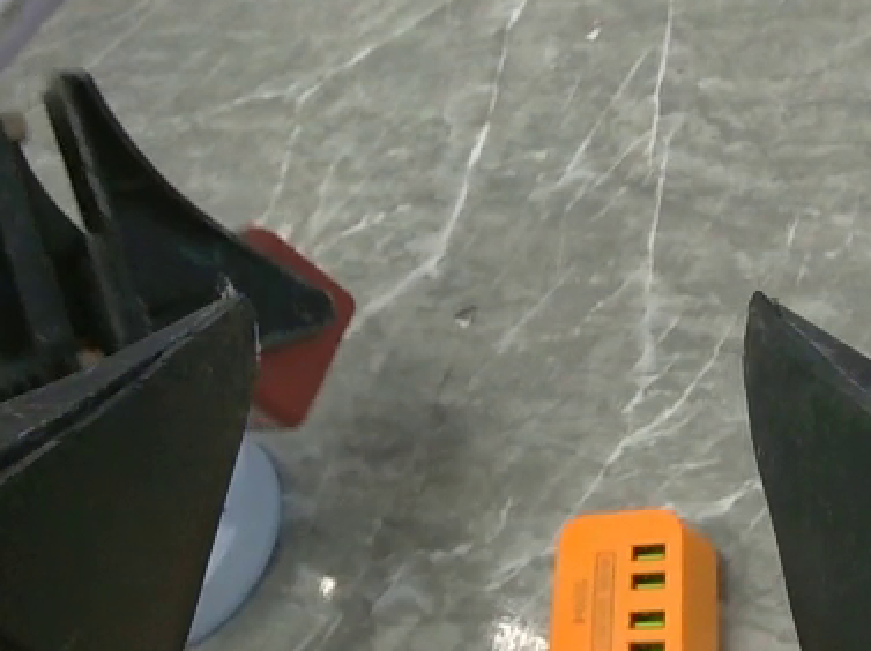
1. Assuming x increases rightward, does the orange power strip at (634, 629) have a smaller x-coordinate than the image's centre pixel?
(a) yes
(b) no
b
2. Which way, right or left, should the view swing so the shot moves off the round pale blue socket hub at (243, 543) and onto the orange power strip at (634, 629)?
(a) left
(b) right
b
